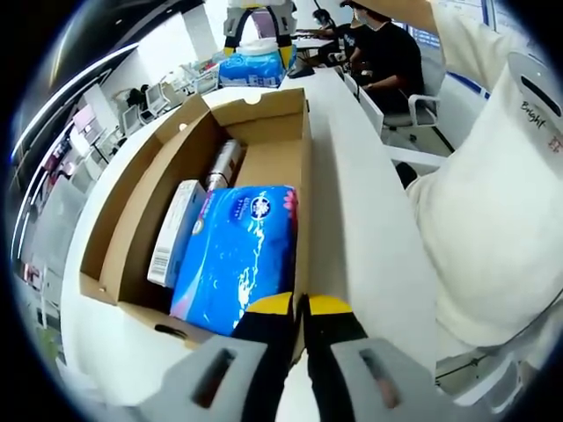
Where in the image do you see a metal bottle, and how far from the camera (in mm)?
(223,164), 244 mm

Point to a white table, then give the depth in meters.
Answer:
(352,202), 0.214 meters

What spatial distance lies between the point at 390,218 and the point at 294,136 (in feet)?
0.626

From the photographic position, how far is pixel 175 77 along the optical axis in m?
2.477

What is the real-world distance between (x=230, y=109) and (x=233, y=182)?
0.378 feet

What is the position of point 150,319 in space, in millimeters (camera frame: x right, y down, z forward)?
(-104, 77, 87)

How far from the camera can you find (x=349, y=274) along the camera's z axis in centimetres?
17.0

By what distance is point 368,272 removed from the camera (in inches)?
6.59

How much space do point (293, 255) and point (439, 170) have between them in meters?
0.280

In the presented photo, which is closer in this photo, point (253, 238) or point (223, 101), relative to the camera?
point (253, 238)

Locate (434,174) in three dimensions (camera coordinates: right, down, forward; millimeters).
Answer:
(243, -67, 249)

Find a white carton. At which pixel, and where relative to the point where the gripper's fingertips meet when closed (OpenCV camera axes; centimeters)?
(174, 233), offset (-11.0, -3.2, 2.4)

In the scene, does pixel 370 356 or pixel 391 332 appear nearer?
pixel 370 356

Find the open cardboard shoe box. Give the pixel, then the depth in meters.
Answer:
[264, 110], 0.243 meters

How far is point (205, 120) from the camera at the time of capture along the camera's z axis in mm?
232

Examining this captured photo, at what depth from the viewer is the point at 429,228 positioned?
20.4 cm

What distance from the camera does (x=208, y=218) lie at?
0.513 feet

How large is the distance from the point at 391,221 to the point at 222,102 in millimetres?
593

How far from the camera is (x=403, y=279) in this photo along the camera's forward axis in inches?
6.13

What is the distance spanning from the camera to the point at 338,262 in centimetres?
17.9

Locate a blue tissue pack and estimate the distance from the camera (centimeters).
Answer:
(233,255), 13.3 centimeters

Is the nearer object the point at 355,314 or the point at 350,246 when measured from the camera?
the point at 355,314
